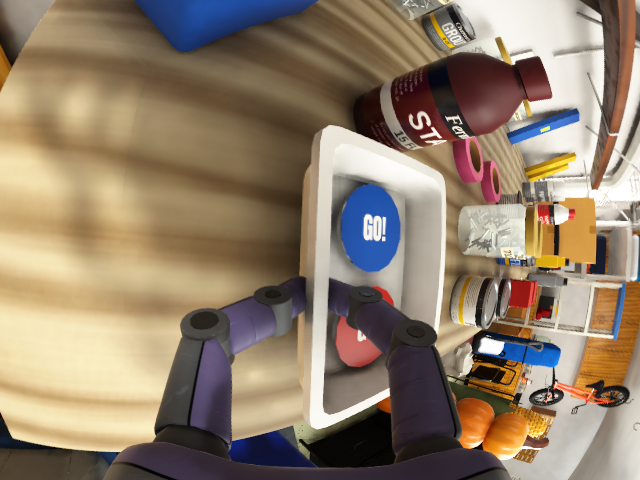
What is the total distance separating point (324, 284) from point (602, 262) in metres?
3.04

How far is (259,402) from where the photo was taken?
0.17 m

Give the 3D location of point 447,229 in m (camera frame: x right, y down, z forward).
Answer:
(0.182, -0.015, 0.331)

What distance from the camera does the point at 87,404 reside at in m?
0.09

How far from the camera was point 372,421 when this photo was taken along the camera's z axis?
1611mm

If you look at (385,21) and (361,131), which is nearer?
(361,131)

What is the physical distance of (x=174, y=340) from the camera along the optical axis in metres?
0.13

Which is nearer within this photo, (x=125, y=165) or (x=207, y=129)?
(x=125, y=165)

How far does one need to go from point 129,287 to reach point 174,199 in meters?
0.06

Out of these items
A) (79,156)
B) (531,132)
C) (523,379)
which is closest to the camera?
(79,156)

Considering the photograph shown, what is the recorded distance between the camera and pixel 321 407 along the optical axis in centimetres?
11.8

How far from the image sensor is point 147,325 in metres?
0.12

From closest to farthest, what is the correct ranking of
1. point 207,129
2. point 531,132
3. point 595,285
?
point 207,129 < point 531,132 < point 595,285

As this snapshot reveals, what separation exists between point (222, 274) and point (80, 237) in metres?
0.09

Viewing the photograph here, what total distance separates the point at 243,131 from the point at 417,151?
21.5cm

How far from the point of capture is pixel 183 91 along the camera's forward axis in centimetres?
12.9

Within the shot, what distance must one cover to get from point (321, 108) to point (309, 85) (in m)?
0.02

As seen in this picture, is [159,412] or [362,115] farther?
[362,115]

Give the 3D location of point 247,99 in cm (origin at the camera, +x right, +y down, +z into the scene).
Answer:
(-5.2, -10.0, 15.7)

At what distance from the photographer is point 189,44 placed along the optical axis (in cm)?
11.6

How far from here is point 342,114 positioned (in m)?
0.21

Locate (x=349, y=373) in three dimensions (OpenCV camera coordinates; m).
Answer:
(0.021, 0.096, 0.164)

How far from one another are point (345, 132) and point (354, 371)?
159mm
